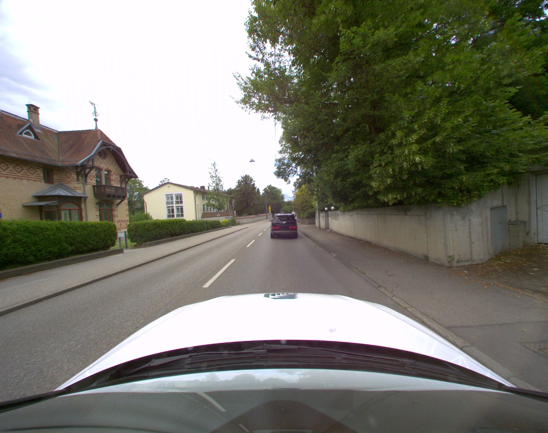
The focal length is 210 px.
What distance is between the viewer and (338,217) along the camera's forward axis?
13.9 m

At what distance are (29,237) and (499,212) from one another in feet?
48.0

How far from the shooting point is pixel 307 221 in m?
28.8

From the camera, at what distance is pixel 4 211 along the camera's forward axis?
1412cm

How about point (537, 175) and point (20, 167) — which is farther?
point (20, 167)

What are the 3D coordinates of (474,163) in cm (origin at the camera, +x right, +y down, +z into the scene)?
(499, -130, 520)

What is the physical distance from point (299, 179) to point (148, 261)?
20.2 metres

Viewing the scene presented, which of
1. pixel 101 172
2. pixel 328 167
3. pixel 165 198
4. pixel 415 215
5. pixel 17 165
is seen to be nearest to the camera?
pixel 415 215

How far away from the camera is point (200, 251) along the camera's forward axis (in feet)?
34.2

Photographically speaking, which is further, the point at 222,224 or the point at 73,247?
the point at 222,224

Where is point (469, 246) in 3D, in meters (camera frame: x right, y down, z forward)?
(4.66, 0.74, 4.98)

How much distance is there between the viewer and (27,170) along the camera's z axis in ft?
51.0

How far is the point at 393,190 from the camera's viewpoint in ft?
17.2

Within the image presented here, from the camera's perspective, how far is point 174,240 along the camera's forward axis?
16041mm

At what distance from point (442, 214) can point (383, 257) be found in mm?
2135

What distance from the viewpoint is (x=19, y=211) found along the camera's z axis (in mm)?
14921

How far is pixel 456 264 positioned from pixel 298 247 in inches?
253

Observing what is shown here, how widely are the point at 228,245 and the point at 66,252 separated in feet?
22.1

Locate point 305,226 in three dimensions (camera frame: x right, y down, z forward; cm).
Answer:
(360, 150, 2669)

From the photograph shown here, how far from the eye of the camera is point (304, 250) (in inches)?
367

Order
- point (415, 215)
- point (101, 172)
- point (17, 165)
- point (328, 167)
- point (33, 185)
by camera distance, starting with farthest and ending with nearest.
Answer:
1. point (101, 172)
2. point (33, 185)
3. point (17, 165)
4. point (328, 167)
5. point (415, 215)

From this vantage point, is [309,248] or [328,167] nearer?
[328,167]

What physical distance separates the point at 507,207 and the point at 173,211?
55229mm
